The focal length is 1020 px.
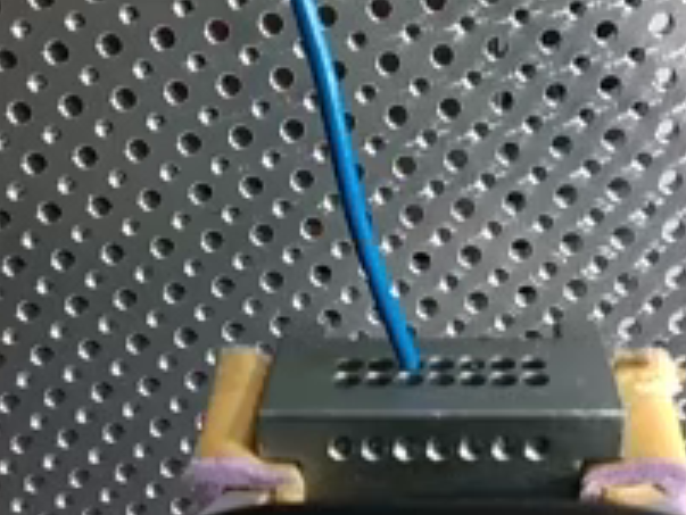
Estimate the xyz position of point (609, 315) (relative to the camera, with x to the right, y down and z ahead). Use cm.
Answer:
(10.7, 2.3, 40.7)

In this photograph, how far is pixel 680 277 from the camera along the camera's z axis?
0.401 m

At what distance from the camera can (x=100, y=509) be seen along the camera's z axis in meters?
0.464

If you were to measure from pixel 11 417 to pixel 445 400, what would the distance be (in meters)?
0.372

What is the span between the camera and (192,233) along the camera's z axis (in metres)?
0.410

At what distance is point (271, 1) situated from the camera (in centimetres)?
37.2

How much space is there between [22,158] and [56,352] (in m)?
0.083

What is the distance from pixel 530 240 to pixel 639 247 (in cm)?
4.3

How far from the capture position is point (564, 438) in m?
0.111

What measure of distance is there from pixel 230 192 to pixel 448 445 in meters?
0.298

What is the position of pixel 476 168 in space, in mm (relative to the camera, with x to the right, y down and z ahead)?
(51, -34, 389)

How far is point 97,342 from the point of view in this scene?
0.433m

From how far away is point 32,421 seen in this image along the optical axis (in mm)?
450

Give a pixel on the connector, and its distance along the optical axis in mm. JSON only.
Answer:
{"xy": [438, 393], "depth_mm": 114}

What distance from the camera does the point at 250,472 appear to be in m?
0.114

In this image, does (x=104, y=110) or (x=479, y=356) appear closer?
(x=479, y=356)

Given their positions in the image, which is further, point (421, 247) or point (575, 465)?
point (421, 247)

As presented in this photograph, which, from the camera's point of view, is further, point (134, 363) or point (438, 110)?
point (134, 363)
